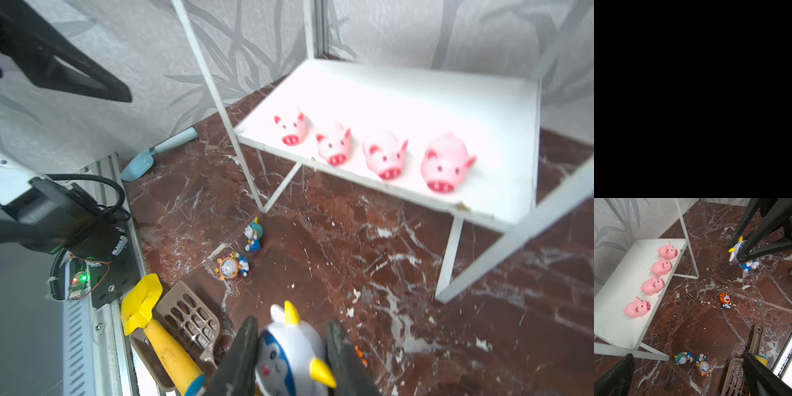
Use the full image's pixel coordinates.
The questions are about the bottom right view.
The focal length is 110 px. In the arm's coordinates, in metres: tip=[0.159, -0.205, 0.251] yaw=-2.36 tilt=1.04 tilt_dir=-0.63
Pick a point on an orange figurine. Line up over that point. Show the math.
Orange figurine: at (725, 300)
Where the gripper would land: (711, 366)
Gap right in the picture ≈ 0.066 m
Gap up in the picture ≈ 0.163 m
Picture right, in the arm's axes = (cos(yaw), sin(yaw)) = (cos(-2.36), sin(-2.36)) = (-0.710, -0.704)
Picture up, in the arm's axes = (-sin(yaw), cos(yaw)) = (0.704, -0.710)
Move = gap right · picture right + gap up · picture up = 0.066 · (-0.710, -0.704) + 0.163 · (0.704, -0.710) = (0.068, -0.162) m
New position = tip + move = (0.159, -0.205) + (0.068, -0.162) = (0.227, -0.367) m
Length of the move = √(0.068² + (-0.162)²) = 0.176 m
Lined up already (within 0.02 m)? 0.176 ≥ 0.02, so no
